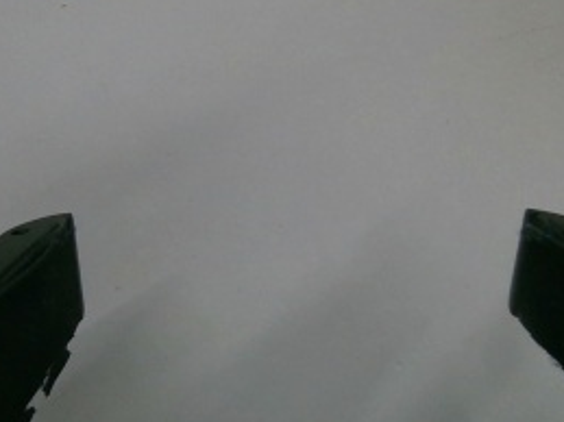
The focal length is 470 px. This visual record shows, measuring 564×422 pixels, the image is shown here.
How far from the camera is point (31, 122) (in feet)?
0.499

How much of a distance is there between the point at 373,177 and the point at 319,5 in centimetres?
9.6

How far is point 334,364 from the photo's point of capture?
12.2cm

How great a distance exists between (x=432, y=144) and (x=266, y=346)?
9.4cm

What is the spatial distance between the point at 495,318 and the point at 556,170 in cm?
6.7

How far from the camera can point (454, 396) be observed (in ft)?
0.398

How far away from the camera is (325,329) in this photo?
0.415 feet

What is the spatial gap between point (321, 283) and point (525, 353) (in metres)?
0.057

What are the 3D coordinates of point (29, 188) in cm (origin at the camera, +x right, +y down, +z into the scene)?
(-7.7, -0.7, 13.8)

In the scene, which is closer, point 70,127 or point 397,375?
point 397,375

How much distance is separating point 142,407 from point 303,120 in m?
0.106

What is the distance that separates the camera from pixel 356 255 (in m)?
0.140

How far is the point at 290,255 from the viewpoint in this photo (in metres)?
0.137

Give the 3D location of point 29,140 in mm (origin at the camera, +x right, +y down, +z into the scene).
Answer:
(-83, -23, 148)

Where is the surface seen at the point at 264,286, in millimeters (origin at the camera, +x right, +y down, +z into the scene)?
(-5, 21, 131)

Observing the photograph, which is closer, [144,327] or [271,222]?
[144,327]

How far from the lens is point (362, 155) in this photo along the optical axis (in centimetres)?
16.2

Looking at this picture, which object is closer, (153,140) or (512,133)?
(153,140)

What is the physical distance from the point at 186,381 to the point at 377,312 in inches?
2.12

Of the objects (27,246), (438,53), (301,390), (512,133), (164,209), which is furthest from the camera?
(438,53)

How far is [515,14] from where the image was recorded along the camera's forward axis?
0.224 meters

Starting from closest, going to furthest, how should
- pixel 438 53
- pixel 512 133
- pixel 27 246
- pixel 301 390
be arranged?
pixel 27 246, pixel 301 390, pixel 512 133, pixel 438 53

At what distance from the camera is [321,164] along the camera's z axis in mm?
158
